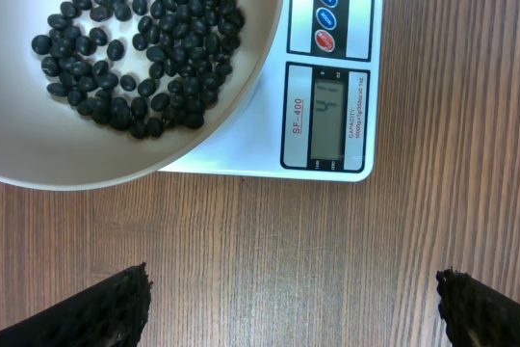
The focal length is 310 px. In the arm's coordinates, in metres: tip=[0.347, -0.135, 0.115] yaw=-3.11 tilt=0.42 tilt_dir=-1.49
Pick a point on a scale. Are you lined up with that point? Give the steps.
Scale: at (298, 135)
Spot straight below the gripper: (304, 216)
Offset right in the image ≈ -0.005 m
Offset up in the image ≈ 0.055 m
Image right, in the arm's axes = (cos(yaw), sin(yaw)) = (cos(-3.11), sin(-3.11)) = (-1.000, -0.032)
Image up, in the arm's axes = (-sin(yaw), cos(yaw)) = (0.032, -1.000)
Move = offset right · image right + offset up · image up = -0.005 · (-1.000, -0.032) + 0.055 · (0.032, -1.000) = (0.007, -0.055) m
Goal = tip + move = (0.347, -0.135) + (0.007, -0.055) = (0.354, -0.190) m
Distance to move = √(0.007² + (-0.055)²) = 0.055 m
Lined up (within 0.02 m)? 0.055 ≥ 0.02, so no
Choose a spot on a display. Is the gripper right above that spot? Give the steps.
Display: at (325, 150)
Spot straight below the gripper: (304, 216)
Offset right in the image ≈ 0.013 m
Offset up in the image ≈ 0.046 m
Image right, in the arm's axes = (cos(yaw), sin(yaw)) = (cos(-3.11), sin(-3.11)) = (-1.000, -0.032)
Image up, in the arm's axes = (-sin(yaw), cos(yaw)) = (0.032, -1.000)
Move = offset right · image right + offset up · image up = 0.013 · (-1.000, -0.032) + 0.046 · (0.032, -1.000) = (-0.012, -0.046) m
Goal = tip + move = (0.347, -0.135) + (-0.012, -0.046) = (0.335, -0.181) m
Distance to move = √((-0.012)² + (-0.046)²) = 0.048 m
Lined up (within 0.02 m)? 0.048 ≥ 0.02, so no
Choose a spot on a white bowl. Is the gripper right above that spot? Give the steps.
White bowl: at (58, 153)
Spot straight below the gripper: (304, 216)
Offset right in the image ≈ -0.119 m
Offset up in the image ≈ 0.040 m
Image right, in the arm's axes = (cos(yaw), sin(yaw)) = (cos(-3.11), sin(-3.11)) = (-1.000, -0.032)
Image up, in the arm's axes = (-sin(yaw), cos(yaw)) = (0.032, -1.000)
Move = offset right · image right + offset up · image up = -0.119 · (-1.000, -0.032) + 0.040 · (0.032, -1.000) = (0.120, -0.036) m
Goal = tip + move = (0.347, -0.135) + (0.120, -0.036) = (0.467, -0.171) m
Distance to move = √(0.120² + (-0.036)²) = 0.125 m
Lined up (within 0.02 m)? 0.125 ≥ 0.02, so no
